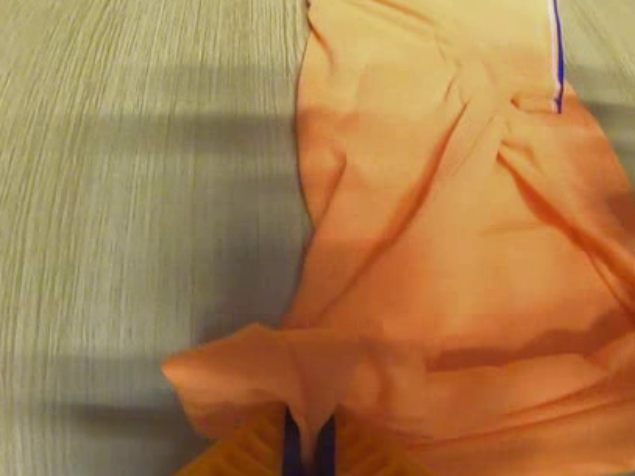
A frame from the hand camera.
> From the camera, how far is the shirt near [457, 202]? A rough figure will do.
24cm, roughly.
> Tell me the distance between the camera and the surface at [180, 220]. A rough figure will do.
Maybe 23cm.
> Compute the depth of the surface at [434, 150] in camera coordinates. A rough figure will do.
I'd say 25cm.
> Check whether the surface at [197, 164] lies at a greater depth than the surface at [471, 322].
yes
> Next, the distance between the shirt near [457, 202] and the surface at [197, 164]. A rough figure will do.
roughly 13cm
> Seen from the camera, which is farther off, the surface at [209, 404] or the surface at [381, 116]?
That would be the surface at [381, 116].
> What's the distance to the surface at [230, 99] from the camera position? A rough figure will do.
The surface at [230, 99] sits about 26cm away.
